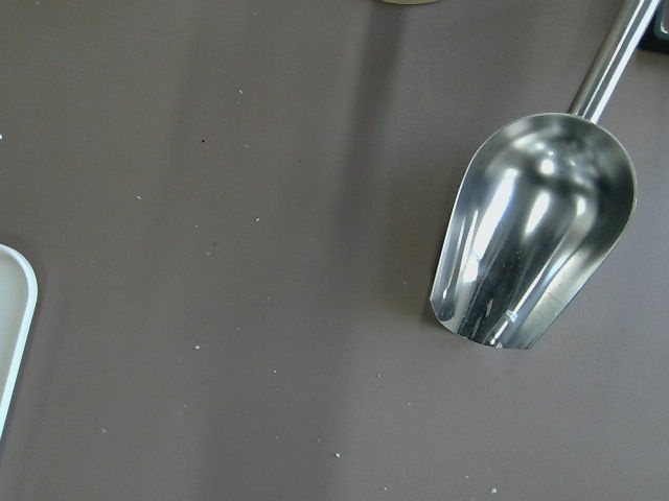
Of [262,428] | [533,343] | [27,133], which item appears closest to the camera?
[533,343]

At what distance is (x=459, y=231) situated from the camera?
294 mm

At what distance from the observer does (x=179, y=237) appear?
335mm

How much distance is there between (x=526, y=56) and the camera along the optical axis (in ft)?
1.08

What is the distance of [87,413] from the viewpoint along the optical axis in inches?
12.95

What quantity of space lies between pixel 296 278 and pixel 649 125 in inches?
10.12

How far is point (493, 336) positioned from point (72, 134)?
0.32m

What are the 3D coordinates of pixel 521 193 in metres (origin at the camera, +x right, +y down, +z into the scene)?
(0.114, -0.034, 0.297)

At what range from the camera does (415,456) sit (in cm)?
31.4

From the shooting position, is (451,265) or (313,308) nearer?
(451,265)

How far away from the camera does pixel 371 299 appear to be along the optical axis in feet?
1.06

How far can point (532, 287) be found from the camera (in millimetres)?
292

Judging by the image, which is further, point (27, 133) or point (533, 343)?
point (27, 133)

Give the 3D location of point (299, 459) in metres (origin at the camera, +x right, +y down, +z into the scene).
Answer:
(-0.024, 0.139, 0.318)

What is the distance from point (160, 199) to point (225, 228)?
0.165ft

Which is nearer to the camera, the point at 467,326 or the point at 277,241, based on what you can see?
the point at 467,326

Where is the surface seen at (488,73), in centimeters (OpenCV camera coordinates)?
(10.4, -12.0, 33.0)

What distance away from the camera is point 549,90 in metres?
0.33

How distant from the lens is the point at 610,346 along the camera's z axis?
0.31 m

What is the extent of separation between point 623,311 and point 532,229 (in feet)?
0.28

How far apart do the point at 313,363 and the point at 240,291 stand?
0.07 meters

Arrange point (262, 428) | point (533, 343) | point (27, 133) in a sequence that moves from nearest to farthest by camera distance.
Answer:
point (533, 343)
point (262, 428)
point (27, 133)

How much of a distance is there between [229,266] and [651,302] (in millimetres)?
279
